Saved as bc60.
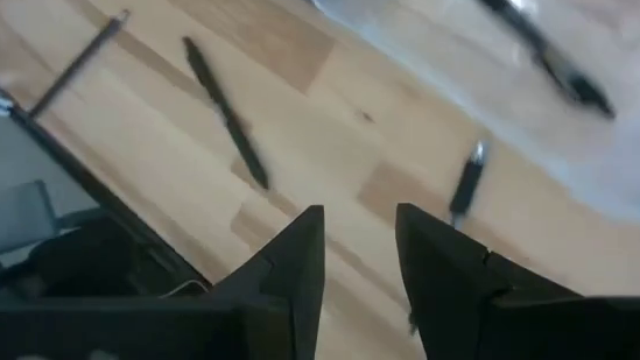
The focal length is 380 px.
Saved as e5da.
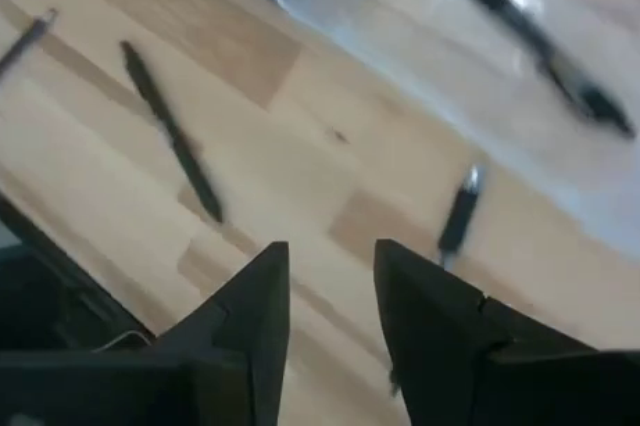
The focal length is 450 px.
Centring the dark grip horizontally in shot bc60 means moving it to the left.
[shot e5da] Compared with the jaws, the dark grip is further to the right in the image.
